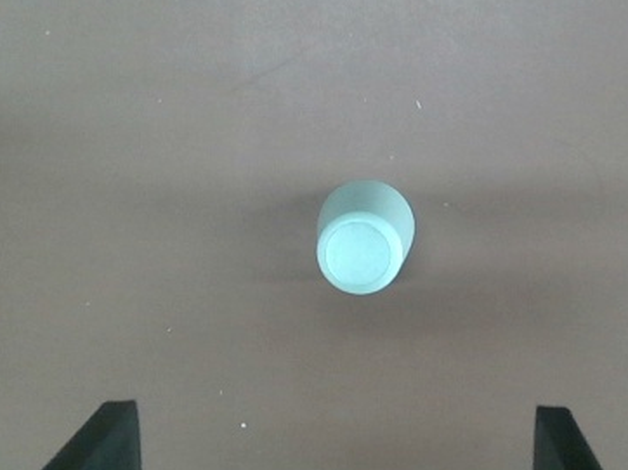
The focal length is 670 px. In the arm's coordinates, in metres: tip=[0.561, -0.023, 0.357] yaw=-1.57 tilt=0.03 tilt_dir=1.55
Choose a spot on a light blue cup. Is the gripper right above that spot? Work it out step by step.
Light blue cup: pixel (366, 221)
Where the gripper would land: (380, 218)
Error right in the image ≈ -0.008 m
Error up in the image ≈ -0.001 m
Image right, in the arm's axes = (cos(yaw), sin(yaw)) = (cos(-1.57), sin(-1.57)) = (0.001, -1.000)
Image up, in the arm's axes = (-sin(yaw), cos(yaw)) = (1.000, 0.001)
Move = error right · image right + error up · image up = -0.008 · (0.001, -1.000) + (-0.001) · (1.000, 0.001) = (-0.001, 0.008) m
Goal = tip + move = (0.561, -0.023) + (-0.001, 0.008) = (0.560, -0.015) m
Length of the move = √((-0.001)² + 0.008²) = 0.008 m
Lined up (within 0.02 m)? 0.008 < 0.02, so yes
